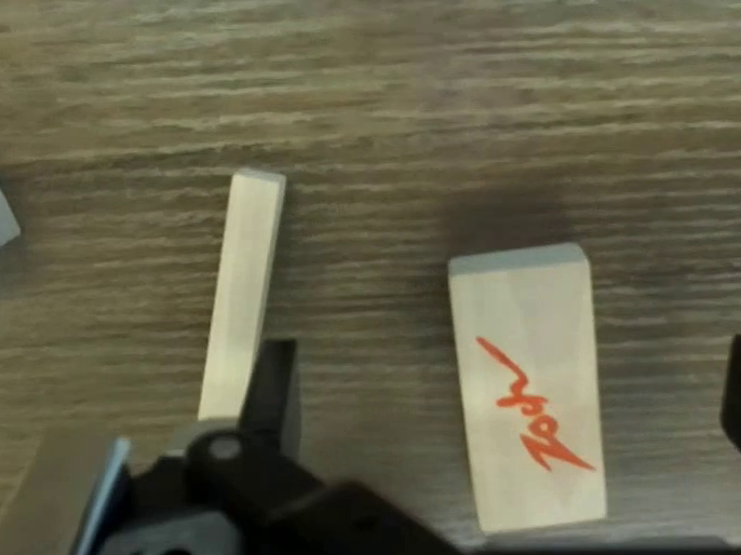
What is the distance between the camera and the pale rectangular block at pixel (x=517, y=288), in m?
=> 0.154 meters
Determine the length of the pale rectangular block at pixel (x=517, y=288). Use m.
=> 0.059 meters
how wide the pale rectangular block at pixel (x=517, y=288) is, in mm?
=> 27 millimeters
